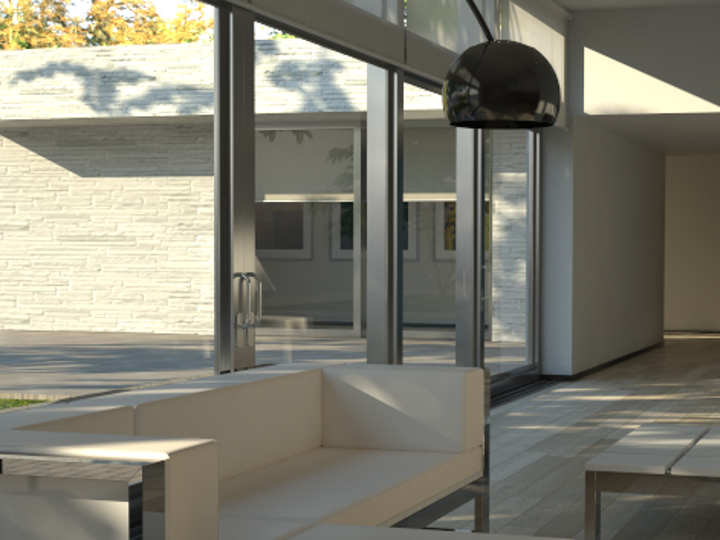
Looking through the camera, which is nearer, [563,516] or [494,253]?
[563,516]

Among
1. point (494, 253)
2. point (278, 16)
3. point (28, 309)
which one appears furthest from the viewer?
point (494, 253)

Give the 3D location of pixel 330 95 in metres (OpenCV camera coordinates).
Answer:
(-0.14, -0.85, 6.73)

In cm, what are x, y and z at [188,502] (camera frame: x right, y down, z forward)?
(-36, 49, 290)

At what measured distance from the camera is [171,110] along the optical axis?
532 cm

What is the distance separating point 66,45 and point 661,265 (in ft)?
37.7

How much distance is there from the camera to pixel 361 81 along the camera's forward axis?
23.3ft

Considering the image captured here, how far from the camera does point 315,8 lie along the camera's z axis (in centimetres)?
639

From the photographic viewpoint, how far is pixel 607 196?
12.4 metres

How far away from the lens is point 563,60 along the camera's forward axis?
10957 mm

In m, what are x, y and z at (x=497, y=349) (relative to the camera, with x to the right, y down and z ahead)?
(1.03, 0.60, 10.13)

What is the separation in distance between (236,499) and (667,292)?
14.8 m

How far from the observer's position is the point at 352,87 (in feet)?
22.9

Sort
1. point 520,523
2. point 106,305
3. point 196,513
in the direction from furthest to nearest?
point 520,523 → point 106,305 → point 196,513

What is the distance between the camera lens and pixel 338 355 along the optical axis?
684 centimetres

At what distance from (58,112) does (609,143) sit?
8.48 metres

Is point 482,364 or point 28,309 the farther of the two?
point 482,364

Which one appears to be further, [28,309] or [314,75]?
[314,75]

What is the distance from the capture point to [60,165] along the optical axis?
4.65m

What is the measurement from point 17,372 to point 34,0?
1190 millimetres

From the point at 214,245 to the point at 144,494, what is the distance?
9.72ft

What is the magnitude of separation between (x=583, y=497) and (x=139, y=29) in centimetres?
267

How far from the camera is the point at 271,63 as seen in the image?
612 centimetres
